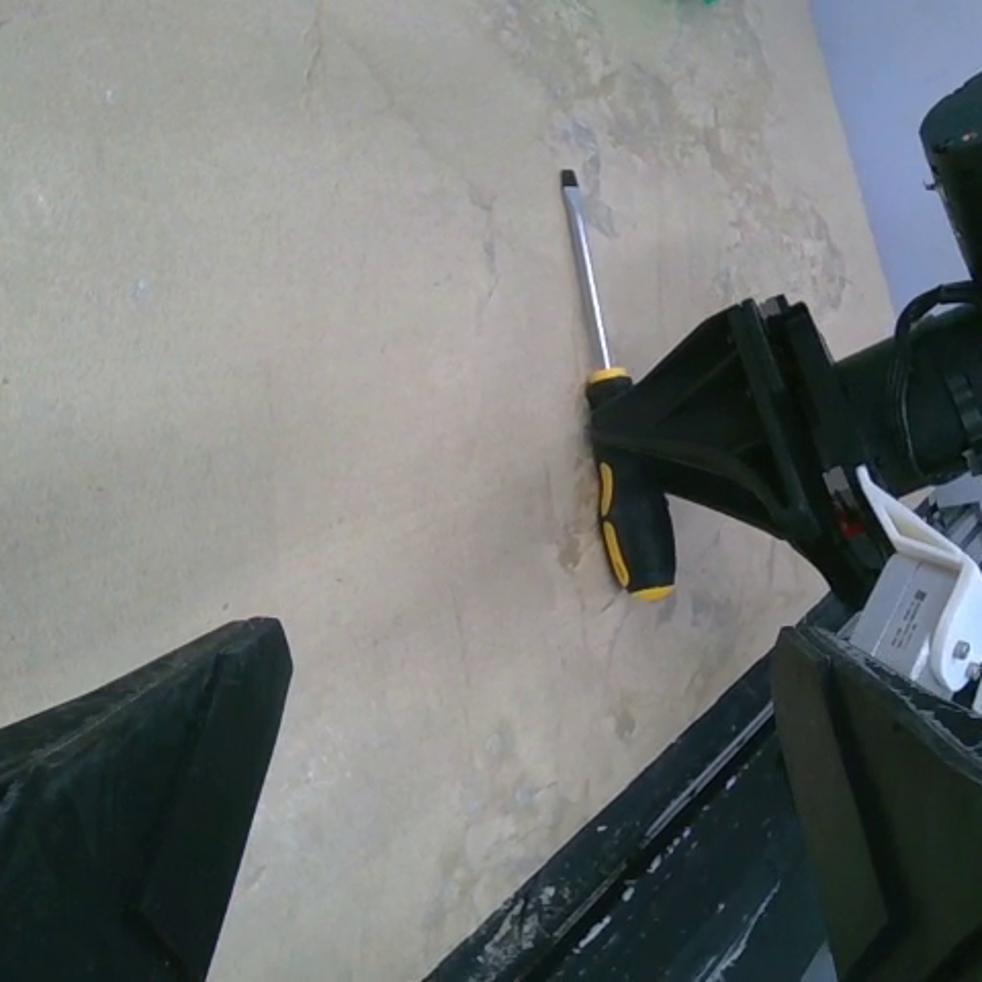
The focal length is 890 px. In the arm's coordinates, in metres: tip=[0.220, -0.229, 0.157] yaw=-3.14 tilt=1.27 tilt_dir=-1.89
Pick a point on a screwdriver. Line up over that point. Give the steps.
Screwdriver: pixel (635, 522)
Where the gripper would land: (165, 688)
Error right in the picture ≈ 0.179 m
Error up in the picture ≈ 0.081 m
Picture right, in the arm's axes = (cos(yaw), sin(yaw)) = (cos(-3.14), sin(-3.14)) = (-1.000, -0.002)
Picture up, in the arm's axes = (-sin(yaw), cos(yaw)) = (0.002, -1.000)
Move = error right · picture right + error up · picture up = 0.179 · (-1.000, -0.002) + 0.081 · (0.002, -1.000) = (-0.179, -0.081) m
New position = tip + move = (0.220, -0.229) + (-0.179, -0.081) = (0.041, -0.310) m
Length of the move = √((-0.179)² + (-0.081)²) = 0.196 m
Already lined up (within 0.02 m)? 0.196 ≥ 0.02, so no
